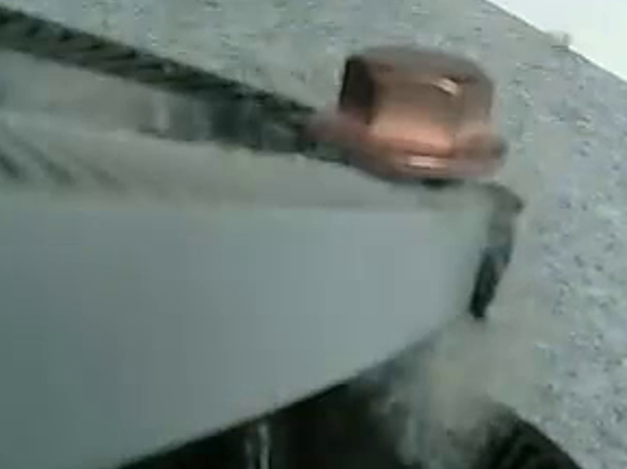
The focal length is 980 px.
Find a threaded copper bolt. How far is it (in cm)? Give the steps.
Pixel: (411, 113)
Endpoints: (336, 108), (492, 116)
Apparent size = √((492 − 336)² + (116 − 108)²) = 156 px
True size ≈ 1.6 cm
Depth = focal length × true size / apparent size = 980 × 1.6 / 156 = 10.1 cm
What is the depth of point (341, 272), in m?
0.075
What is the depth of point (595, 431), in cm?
29.1
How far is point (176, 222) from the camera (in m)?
0.060
